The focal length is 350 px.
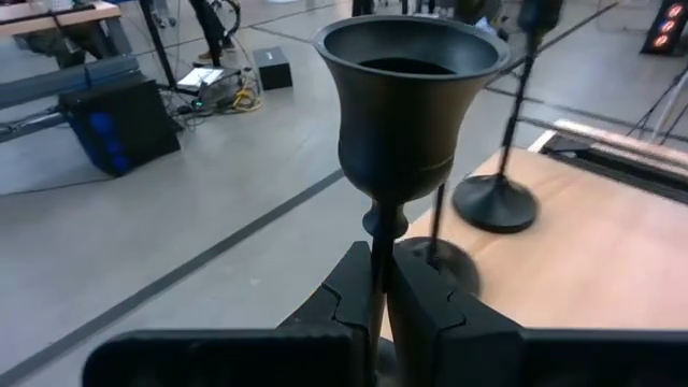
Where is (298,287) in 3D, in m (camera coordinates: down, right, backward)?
(0.366, -0.198, -1.405)

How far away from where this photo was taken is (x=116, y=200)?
1937 millimetres

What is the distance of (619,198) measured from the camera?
0.958 feet

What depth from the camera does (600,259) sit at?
0.805 ft

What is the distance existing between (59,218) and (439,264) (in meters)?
2.27

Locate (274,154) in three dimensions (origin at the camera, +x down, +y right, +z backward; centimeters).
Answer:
(-27.0, -46.1, -221.3)

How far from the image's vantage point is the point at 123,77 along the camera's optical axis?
207.9 cm

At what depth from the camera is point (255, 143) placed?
232.4 centimetres

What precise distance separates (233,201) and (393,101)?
190.0 centimetres

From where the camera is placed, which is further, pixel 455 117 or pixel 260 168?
pixel 260 168

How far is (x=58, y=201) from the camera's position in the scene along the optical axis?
1.96 m

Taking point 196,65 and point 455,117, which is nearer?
point 455,117

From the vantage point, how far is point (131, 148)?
6.936 ft

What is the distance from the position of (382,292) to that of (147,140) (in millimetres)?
2453

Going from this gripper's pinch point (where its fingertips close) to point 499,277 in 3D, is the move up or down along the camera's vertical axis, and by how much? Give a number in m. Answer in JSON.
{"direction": "down", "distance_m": 0.037}

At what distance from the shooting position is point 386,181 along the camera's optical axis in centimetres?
8.3

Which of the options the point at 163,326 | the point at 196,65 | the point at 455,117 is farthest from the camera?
the point at 196,65

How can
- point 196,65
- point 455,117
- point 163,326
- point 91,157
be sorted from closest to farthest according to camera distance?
point 455,117
point 163,326
point 91,157
point 196,65

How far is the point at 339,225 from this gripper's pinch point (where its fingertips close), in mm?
1570

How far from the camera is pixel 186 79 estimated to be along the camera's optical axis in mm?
2787

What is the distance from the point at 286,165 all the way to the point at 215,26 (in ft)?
5.78

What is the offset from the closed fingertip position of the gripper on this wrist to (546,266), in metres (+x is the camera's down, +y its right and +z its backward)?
(0.030, 0.131, -0.134)

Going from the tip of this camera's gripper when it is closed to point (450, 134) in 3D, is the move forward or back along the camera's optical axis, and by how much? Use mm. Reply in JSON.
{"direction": "back", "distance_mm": 29}

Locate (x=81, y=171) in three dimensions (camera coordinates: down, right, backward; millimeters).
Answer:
(-161, -1684, -2179)

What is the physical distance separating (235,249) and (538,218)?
148.5cm

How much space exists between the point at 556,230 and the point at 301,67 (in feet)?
11.36

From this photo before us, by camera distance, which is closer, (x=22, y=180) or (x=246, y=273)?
(x=246, y=273)
